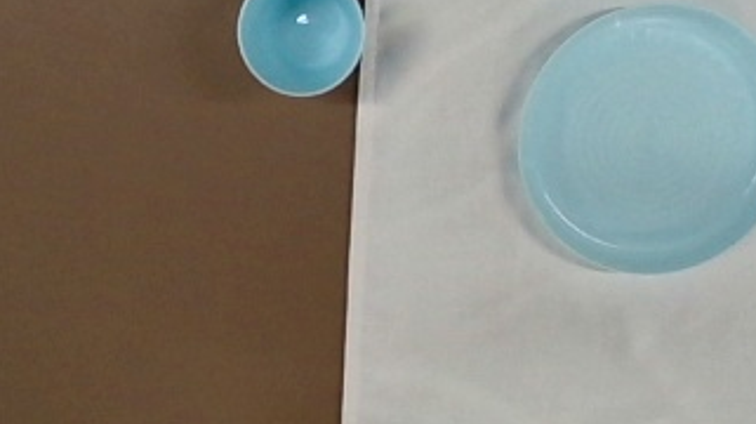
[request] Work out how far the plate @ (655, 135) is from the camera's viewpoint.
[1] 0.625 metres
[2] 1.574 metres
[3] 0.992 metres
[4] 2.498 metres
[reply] [1]
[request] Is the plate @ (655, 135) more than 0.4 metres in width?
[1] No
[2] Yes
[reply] [1]
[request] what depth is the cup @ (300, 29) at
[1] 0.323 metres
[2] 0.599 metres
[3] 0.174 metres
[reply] [2]
